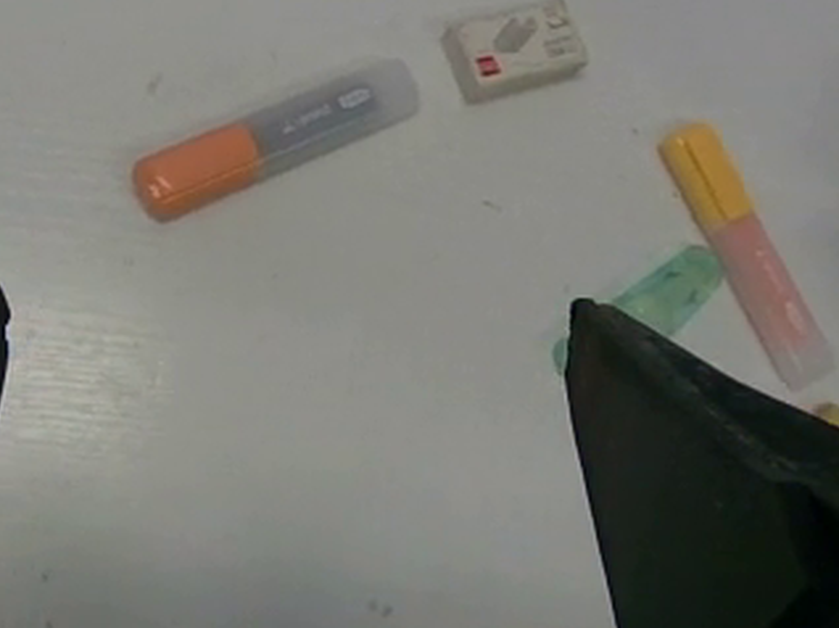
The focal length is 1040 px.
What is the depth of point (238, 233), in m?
0.395
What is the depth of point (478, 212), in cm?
42.0
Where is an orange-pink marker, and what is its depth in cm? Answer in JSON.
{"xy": [745, 249], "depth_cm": 43.0}
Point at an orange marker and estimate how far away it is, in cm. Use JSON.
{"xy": [275, 135], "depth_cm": 39.4}
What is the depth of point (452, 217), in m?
0.416
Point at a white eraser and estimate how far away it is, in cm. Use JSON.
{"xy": [515, 48], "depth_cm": 42.6}
